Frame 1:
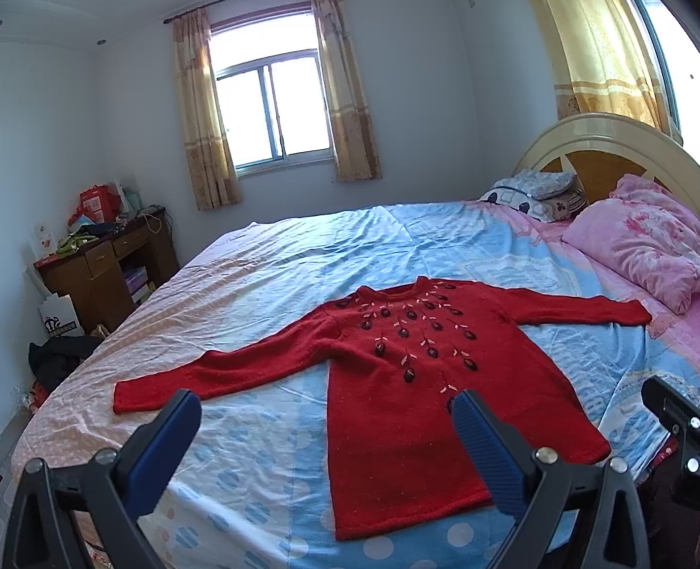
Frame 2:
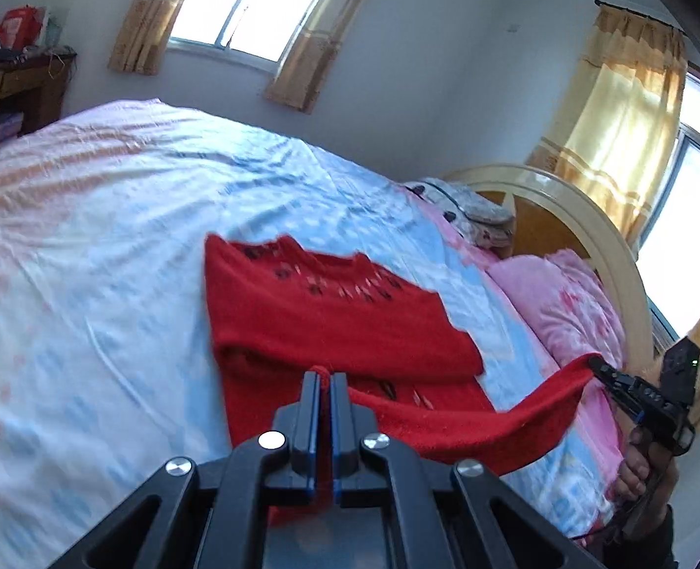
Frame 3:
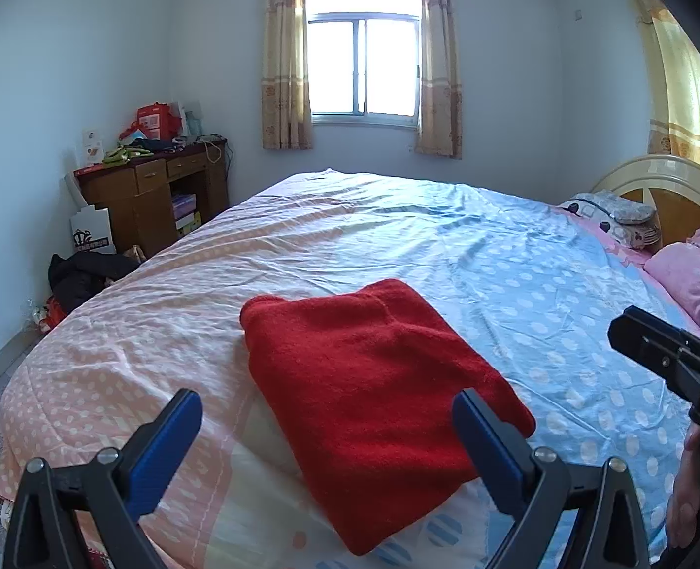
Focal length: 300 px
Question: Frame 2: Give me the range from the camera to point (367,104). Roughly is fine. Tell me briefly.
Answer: 6 feet or so.

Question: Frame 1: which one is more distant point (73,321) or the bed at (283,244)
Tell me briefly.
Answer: Point (73,321) is the farther one.

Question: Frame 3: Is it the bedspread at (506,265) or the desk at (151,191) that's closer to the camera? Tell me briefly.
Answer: The bedspread is nearer.

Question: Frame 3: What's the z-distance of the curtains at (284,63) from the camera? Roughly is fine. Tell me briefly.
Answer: Close to 6 feet.

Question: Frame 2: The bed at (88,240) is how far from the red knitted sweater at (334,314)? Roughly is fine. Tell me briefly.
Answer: That's roughly 1 foot.

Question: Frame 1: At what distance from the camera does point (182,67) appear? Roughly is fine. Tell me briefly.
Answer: 6 feet.

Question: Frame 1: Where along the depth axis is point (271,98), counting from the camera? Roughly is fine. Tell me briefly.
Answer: Close to 7 feet.

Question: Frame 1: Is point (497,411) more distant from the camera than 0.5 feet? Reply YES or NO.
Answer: YES

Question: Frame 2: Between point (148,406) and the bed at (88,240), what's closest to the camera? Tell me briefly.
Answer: Point (148,406) is the nearer one.

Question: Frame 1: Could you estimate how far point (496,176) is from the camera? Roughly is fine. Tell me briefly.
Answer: 7 feet.

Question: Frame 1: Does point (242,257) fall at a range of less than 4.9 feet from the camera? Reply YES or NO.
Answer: YES

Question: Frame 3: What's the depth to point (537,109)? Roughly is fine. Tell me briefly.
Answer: I'd estimate 6 feet.

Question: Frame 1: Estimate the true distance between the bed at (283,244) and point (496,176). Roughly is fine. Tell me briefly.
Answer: About 6 feet apart.

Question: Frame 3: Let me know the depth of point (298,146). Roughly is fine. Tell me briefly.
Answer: It's roughly 7 feet from the lens.

